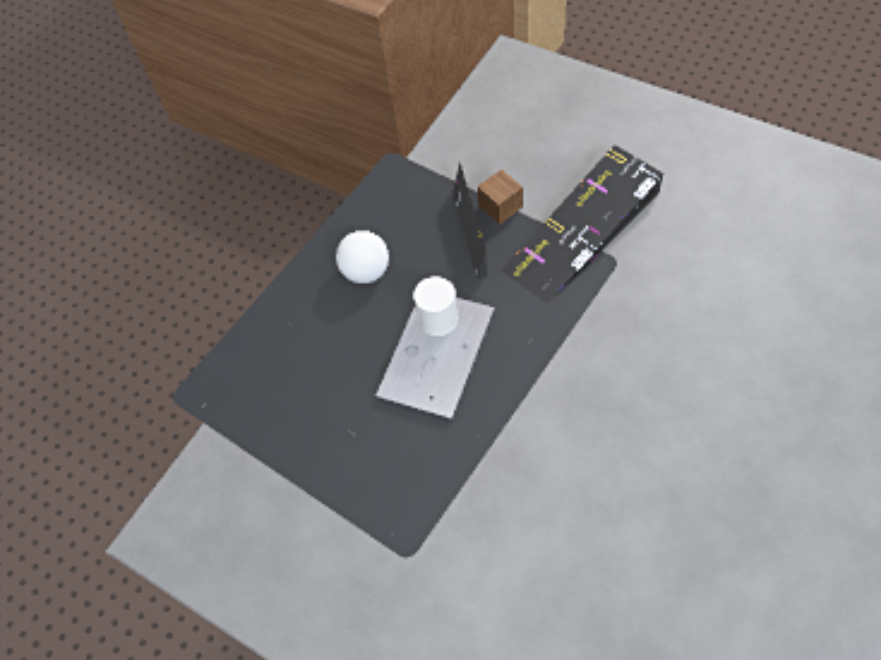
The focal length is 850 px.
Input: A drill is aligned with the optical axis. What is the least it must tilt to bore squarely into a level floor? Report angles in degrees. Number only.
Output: 31
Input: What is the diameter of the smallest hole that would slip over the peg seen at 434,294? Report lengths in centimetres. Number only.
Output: 4
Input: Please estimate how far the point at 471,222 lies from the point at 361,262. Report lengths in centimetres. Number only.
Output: 13
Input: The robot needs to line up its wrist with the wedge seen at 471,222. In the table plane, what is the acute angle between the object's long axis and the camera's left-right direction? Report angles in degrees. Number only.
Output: 78
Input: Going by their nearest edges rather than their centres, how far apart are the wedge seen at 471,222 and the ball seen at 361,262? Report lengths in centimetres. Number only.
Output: 9
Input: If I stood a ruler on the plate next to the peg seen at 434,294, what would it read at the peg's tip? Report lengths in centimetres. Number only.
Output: 5
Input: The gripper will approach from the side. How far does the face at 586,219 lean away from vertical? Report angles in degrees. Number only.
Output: 80
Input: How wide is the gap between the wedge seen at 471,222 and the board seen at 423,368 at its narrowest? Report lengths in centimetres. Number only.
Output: 4
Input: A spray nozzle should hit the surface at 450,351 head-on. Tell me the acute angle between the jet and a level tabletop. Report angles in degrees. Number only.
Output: 90
